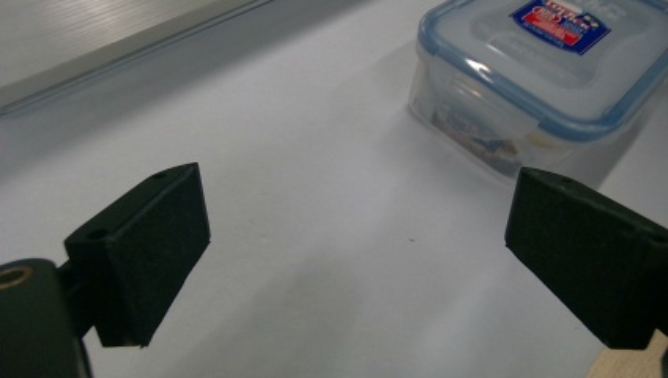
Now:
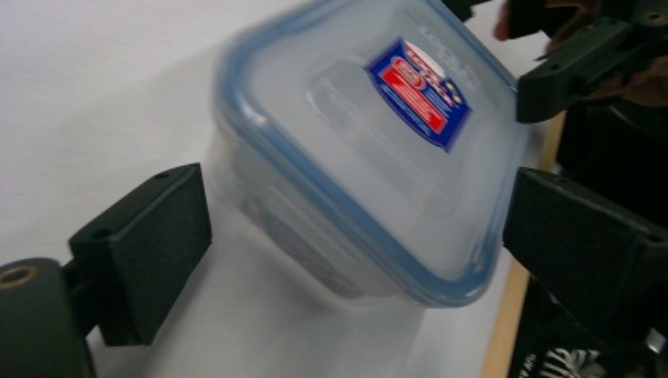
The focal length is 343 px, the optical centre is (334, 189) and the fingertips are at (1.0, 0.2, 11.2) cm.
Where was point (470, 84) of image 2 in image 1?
[611, 14]
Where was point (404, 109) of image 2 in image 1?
[541, 34]
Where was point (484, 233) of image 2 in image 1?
[617, 100]
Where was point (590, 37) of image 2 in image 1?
out of view
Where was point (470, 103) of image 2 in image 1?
[609, 26]
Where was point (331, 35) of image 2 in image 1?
[486, 2]
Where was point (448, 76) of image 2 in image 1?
[586, 12]
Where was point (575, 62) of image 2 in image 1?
out of view
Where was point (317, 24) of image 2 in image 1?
[475, 0]
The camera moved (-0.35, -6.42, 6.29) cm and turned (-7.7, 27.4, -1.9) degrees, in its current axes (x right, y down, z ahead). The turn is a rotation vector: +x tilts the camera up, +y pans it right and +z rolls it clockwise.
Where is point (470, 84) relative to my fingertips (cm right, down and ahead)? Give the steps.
Match in image 1: (611, 14)
Lens distortion: small
With the camera's turn undone = (611, 14) rotated by (7.7, -27.4, 1.9) degrees = (418, 4)
Shift in y = 4 - 84 = -80 px
Pixels from centre = 4 - 189 = -185 px
Depth = (focal length × move down - pixels from centre × move ahead) / shift = (343 × (-6.42) - (-185) × 6.29) / (-80) = (-2202.06 - (-1163.65)) / (-80) = -1038.41 / (-80) = 13.0 cm
Right of the camera = (x - centre x) × depth / focal length = (470 - 334) × 13.0 / 343 = 5.2 cm
Down from the camera = (y - centre y) × depth / focal length = (84 - 189) × 13.0 / 343 = -4.0 cm
From the fingertips = (right, down, depth) - fingertips = (5.2, -4.0, 13.0) - (1.0, 0.2, 11.2) = (4.2, -4.2, 1.8) cm
Between the fingers? no
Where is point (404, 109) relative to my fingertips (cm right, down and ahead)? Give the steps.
Match in image 1: (541, 34)
Lens distortion: small
With the camera's turn undone = (541, 34) rotated by (7.7, -27.4, 1.9) degrees = (367, 7)
Shift in y = 7 - 109 = -102 px
Pixels from centre = 7 - 189 = -182 px
Depth = (focal length × move down - pixels from centre × move ahead) / shift = (343 × (-6.42) - (-182) × 6.29) / (-102) = (-2202.06 - (-1144.78)) / (-102) = -1057.28 / (-102) = 10.4 cm
Right of the camera = (x - centre x) × depth / focal length = (404 - 334) × 10.4 / 343 = 2.1 cm
Down from the camera = (y - centre y) × depth / focal length = (109 - 189) × 10.4 / 343 = -2.4 cm
From the fingertips = (right, down, depth) - fingertips = (2.1, -2.4, 10.4) - (1.0, 0.2, 11.2) = (1.1, -2.6, -0.8) cm
Between the fingers? no
